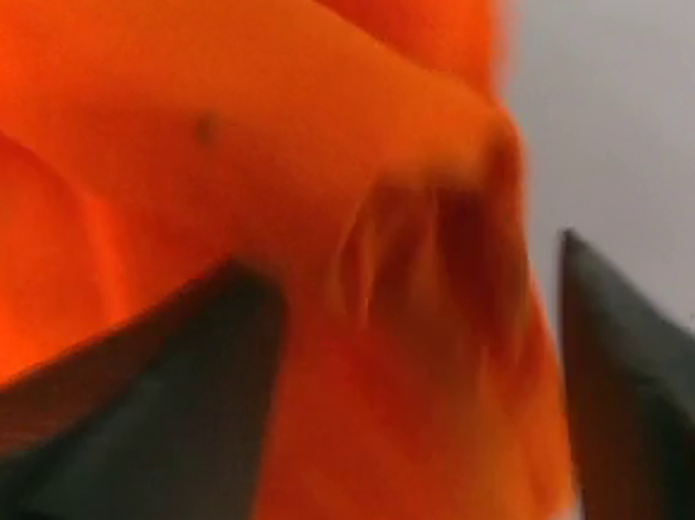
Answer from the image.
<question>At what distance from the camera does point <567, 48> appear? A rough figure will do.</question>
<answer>~30 cm</answer>
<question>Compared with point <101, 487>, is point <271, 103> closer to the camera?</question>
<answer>No</answer>
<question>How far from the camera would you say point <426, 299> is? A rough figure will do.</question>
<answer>~15 cm</answer>
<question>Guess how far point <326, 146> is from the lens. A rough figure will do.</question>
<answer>~13 cm</answer>
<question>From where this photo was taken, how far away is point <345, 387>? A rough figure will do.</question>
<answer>~15 cm</answer>
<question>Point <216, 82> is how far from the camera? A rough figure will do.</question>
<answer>~13 cm</answer>
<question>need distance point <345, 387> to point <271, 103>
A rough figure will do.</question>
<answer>~5 cm</answer>
